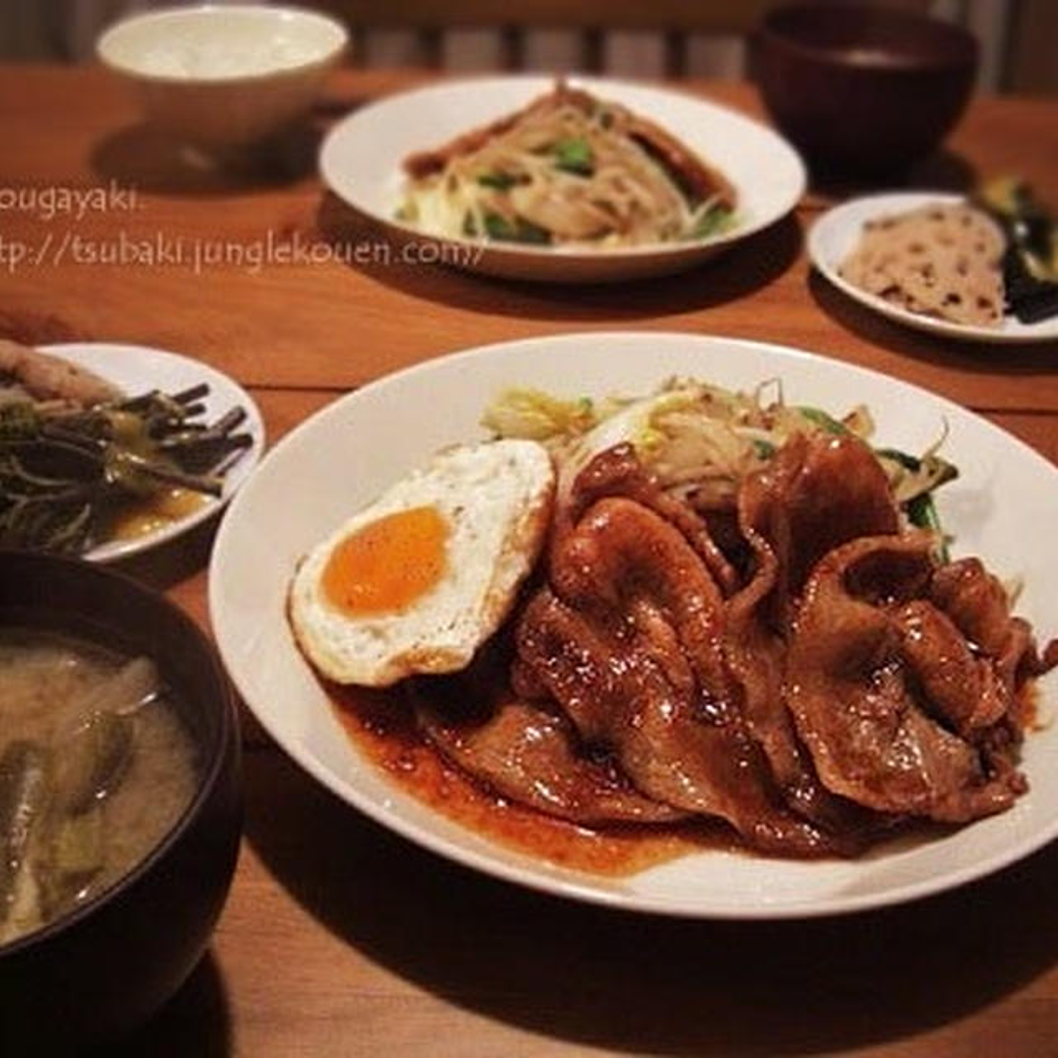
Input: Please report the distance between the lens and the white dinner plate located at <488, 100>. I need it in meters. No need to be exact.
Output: It's 0.98 meters away.
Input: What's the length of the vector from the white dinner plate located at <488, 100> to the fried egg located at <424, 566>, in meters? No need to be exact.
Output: About 0.44 meters, straight-line.
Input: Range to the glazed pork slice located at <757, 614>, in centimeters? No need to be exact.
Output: The glazed pork slice located at <757, 614> sits about 58 centimeters away.
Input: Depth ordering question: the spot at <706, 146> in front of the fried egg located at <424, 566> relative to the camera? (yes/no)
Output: No
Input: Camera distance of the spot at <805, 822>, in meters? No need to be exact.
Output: The spot at <805, 822> sits about 0.55 meters away.
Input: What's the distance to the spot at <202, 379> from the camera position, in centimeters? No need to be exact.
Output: It's roughly 71 centimeters from the lens.
